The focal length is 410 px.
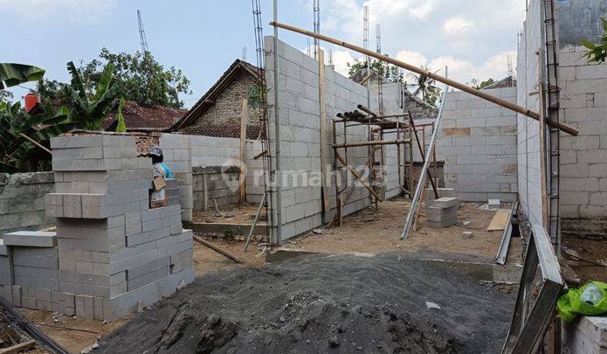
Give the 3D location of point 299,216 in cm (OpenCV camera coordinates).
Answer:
(-8, 71, 740)

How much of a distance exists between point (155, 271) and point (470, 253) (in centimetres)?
428

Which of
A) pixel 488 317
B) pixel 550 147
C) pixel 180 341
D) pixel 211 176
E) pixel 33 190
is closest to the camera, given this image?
pixel 180 341

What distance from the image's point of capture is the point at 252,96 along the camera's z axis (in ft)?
60.2

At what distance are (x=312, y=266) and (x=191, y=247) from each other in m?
1.60

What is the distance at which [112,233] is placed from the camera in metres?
4.25

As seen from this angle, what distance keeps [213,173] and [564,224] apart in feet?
25.7

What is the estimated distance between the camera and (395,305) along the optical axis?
374cm

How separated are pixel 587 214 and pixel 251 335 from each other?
5.84 metres

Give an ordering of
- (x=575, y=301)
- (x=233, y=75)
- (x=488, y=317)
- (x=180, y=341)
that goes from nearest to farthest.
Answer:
(x=575, y=301), (x=180, y=341), (x=488, y=317), (x=233, y=75)

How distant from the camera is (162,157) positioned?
6.05 metres

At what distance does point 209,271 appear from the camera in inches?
245

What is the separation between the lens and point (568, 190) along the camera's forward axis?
6469mm

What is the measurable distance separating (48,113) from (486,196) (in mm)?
11358

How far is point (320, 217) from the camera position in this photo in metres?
8.28

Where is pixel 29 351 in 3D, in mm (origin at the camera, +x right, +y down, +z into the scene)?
(-2430, 1547, 3629)

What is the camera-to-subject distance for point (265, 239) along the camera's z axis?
7.91 m

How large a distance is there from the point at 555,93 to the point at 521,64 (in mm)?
3842

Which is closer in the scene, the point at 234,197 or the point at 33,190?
the point at 33,190

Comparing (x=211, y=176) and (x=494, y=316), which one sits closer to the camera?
(x=494, y=316)

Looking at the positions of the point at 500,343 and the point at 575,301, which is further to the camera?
the point at 500,343

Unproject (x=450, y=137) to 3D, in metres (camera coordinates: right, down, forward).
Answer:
(4.29, -1.15, 11.94)

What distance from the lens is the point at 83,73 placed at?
2070cm
